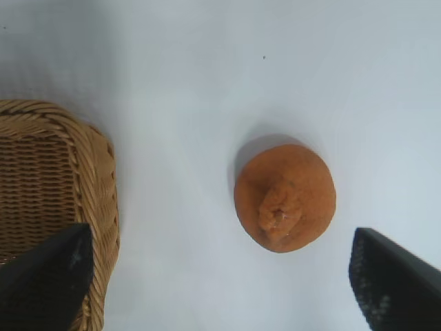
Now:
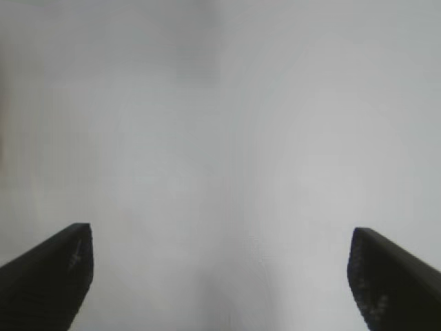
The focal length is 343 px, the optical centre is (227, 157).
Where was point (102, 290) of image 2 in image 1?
out of view
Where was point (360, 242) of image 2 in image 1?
on the gripper
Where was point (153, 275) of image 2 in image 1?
out of view
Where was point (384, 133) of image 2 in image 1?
out of view
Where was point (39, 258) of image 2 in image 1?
on the gripper
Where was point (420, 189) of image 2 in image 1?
out of view
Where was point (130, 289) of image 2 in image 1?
out of view
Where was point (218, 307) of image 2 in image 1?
out of view
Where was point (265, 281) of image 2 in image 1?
out of view
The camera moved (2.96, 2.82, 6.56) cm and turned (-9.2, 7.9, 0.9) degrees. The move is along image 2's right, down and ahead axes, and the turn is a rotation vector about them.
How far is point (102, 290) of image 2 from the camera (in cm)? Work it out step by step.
Same point in image 1: out of view, so can't triangulate
Depth by eye: about 28.7 cm
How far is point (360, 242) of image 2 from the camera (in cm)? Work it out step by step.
Same point in image 1: it moves with the camera, so can't triangulate
Depth by eye: about 11.1 cm
